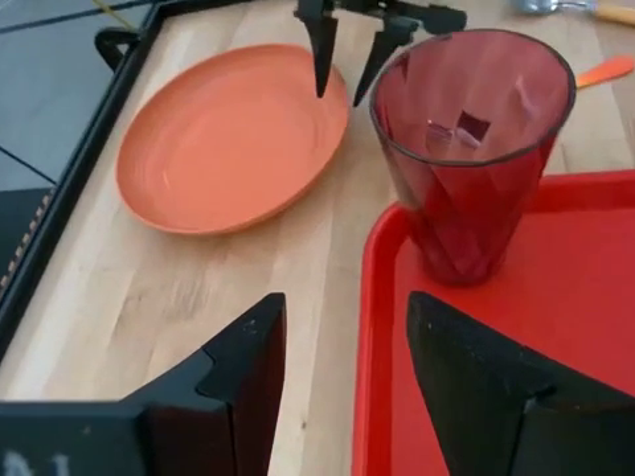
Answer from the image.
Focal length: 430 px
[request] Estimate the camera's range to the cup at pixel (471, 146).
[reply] 0.259 m.
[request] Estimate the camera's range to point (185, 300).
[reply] 0.376 m.
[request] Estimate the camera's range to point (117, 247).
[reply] 0.431 m.
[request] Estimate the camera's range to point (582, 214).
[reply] 0.325 m.
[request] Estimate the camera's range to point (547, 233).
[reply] 0.324 m.
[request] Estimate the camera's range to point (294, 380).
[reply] 0.317 m.
